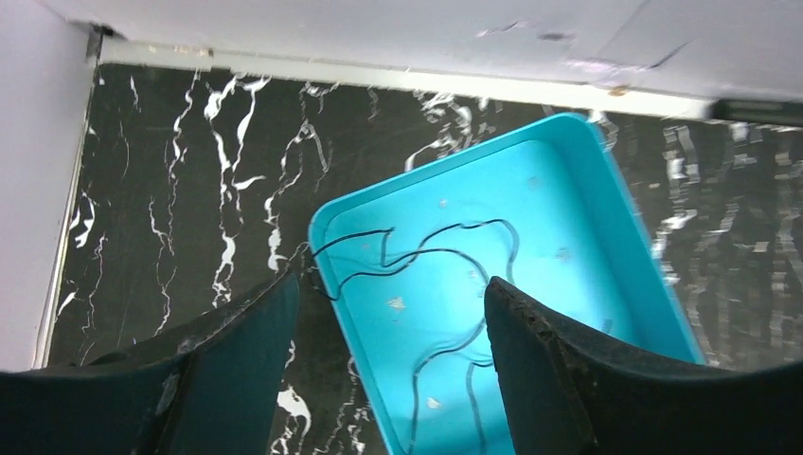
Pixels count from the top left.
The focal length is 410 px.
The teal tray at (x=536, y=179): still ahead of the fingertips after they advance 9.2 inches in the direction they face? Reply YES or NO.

NO

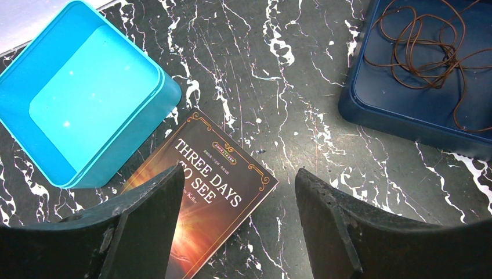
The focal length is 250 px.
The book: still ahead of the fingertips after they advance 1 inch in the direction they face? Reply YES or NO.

YES

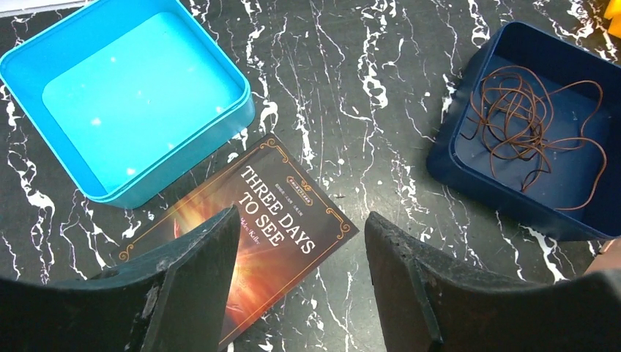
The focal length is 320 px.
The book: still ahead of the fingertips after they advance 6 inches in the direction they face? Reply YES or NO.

NO

